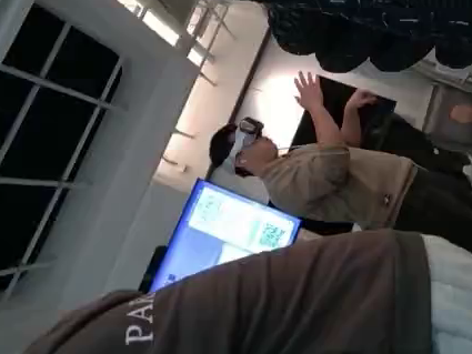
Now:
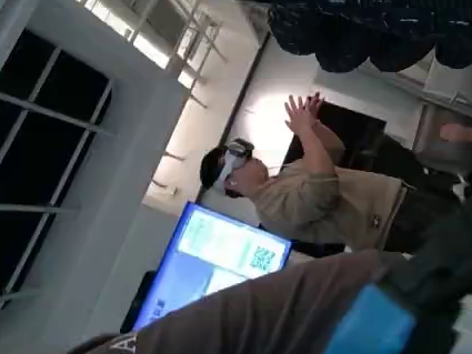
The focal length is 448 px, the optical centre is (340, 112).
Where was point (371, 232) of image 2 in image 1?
[381, 210]
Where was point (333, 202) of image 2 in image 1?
[344, 177]
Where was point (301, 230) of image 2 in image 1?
[311, 207]
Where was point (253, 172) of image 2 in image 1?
[263, 150]
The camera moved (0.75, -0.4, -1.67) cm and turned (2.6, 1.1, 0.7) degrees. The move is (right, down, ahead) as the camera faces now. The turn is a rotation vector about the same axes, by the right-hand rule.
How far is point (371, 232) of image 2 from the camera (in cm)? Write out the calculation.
Match in image 1: (381, 210)
Lens distortion: small
With the camera's turn undone = (381, 210) rotated by (-2.6, -1.1, -0.7) degrees = (374, 231)
Parallax in x = 374 − 371 = 3 px, too small to triangulate
Depth ≈ 145.2 cm
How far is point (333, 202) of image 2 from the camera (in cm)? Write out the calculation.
Match in image 1: (344, 177)
Lens distortion: small
With the camera's turn undone = (344, 177) rotated by (-2.6, -1.1, -0.7) degrees = (336, 198)
Parallax in y = 198 − 202 = -4 px, too small to triangulate
Depth ≈ 143.1 cm
